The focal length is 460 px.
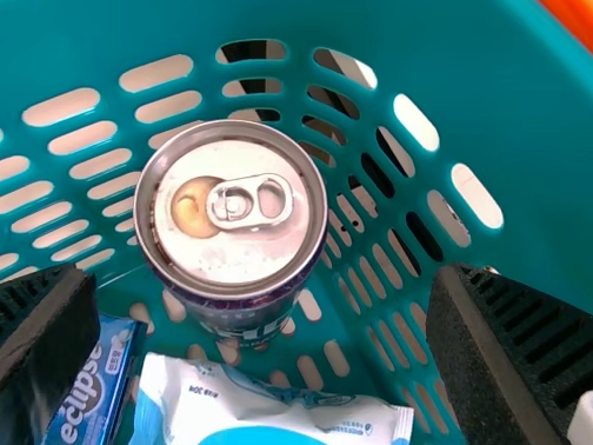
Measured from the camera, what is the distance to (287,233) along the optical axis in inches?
5.22

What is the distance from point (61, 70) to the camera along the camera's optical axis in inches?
5.58

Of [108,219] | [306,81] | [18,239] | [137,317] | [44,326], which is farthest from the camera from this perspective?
[137,317]

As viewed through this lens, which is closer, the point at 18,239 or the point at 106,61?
the point at 106,61

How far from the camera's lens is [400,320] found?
210 millimetres

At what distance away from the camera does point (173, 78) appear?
0.165m

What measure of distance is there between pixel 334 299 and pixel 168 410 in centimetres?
11.1

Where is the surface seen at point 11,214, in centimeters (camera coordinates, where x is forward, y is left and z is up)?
(18.3, 11.5, 0.3)

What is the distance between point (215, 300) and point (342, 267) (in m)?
0.126

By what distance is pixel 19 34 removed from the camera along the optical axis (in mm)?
126

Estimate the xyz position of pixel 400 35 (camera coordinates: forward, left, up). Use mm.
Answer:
(132, -30, 53)

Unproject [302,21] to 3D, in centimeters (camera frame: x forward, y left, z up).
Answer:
(15.0, -0.2, 6.5)

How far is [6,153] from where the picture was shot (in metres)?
0.158

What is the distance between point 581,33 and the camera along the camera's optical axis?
97mm

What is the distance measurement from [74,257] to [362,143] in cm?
15.6

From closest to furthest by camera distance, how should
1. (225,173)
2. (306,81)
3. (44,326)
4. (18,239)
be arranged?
1. (44,326)
2. (225,173)
3. (306,81)
4. (18,239)

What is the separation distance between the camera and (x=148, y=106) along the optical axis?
17.2cm

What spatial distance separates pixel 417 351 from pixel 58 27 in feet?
0.604

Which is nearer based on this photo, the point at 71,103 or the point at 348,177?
the point at 71,103

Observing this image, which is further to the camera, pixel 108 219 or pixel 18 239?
pixel 108 219

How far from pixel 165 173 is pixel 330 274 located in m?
0.148

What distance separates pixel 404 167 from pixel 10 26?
12.6 centimetres

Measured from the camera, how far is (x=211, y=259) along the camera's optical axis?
0.128 metres
